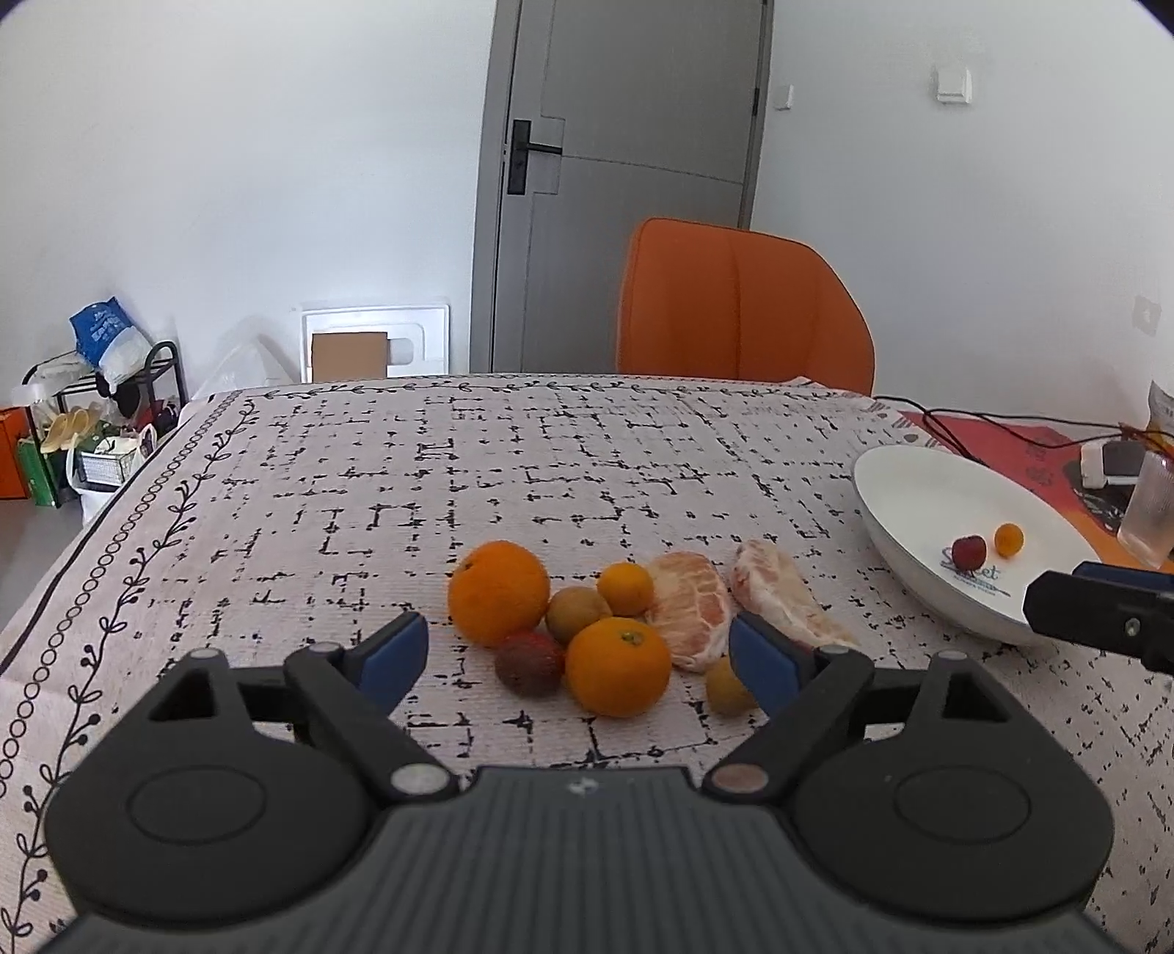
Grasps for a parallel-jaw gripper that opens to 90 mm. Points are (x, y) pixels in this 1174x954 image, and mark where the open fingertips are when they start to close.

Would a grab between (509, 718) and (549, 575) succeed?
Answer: Yes

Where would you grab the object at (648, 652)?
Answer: [[508, 714], [567, 584]]

